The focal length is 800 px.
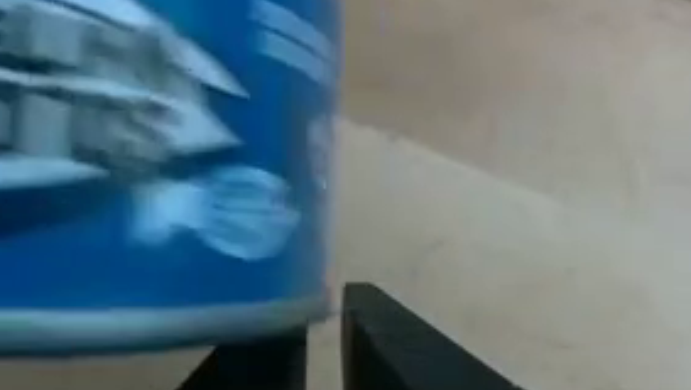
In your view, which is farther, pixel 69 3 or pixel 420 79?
pixel 420 79

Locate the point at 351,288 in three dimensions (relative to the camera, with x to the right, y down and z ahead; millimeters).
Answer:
(0, 12, 106)

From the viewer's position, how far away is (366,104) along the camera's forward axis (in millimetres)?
127

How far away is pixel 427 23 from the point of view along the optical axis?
128 mm

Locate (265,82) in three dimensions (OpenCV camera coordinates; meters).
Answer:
(-0.008, -0.011, 0.079)

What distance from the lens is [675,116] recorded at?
131 mm

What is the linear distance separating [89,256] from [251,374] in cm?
2.2

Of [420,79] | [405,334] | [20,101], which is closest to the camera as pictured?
[20,101]

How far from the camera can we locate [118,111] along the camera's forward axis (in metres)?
0.07

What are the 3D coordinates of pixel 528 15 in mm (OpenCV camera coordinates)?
(28, -28, 129)

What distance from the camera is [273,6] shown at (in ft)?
0.26

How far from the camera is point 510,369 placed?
129mm

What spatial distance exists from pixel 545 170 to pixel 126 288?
3.19 inches

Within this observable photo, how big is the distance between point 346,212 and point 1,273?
7.2 cm

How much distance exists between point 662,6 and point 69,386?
111mm

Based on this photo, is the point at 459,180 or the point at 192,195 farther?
the point at 459,180

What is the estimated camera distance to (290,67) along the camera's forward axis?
0.08m

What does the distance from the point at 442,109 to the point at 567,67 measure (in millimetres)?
21

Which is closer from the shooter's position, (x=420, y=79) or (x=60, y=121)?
(x=60, y=121)

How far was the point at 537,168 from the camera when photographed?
0.425ft

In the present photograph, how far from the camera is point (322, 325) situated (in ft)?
0.41

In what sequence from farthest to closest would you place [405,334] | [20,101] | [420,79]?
[420,79]
[405,334]
[20,101]
